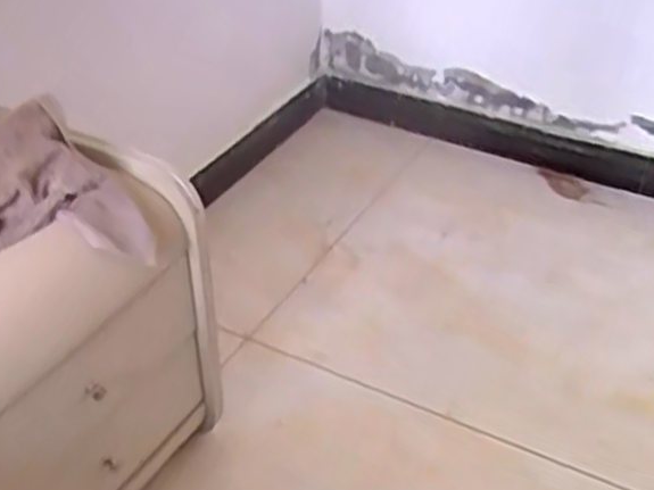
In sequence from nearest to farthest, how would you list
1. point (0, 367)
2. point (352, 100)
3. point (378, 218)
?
point (0, 367)
point (378, 218)
point (352, 100)

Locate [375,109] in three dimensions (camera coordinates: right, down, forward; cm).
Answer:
(13.2, -36.4, 227.6)

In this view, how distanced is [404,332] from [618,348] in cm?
38.7

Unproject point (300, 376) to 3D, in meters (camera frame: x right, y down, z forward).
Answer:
(-0.043, 0.218, 1.407)

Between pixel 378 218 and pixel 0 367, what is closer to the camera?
pixel 0 367

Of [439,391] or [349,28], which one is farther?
[349,28]

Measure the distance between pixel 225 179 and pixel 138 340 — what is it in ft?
3.32

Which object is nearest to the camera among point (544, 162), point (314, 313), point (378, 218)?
point (314, 313)

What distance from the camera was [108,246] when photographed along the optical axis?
0.95 m

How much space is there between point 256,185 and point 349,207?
0.20 metres

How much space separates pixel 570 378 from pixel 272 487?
19.90 inches

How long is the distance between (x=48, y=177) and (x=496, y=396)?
2.571ft

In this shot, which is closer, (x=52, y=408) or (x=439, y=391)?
(x=52, y=408)

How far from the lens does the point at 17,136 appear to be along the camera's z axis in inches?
36.94

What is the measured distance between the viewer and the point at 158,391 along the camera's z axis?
3.570ft

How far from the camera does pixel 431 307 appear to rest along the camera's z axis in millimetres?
1529

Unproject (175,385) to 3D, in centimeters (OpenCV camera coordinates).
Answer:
(-19.9, 18.6, 112.8)

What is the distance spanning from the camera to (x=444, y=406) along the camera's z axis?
53.69 inches

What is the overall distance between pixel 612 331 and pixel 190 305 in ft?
2.62

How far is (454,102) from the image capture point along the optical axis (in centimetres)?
202.8

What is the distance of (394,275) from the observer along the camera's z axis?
1.61 m

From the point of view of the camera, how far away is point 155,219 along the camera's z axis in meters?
1.03

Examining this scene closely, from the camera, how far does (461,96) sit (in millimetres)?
1987
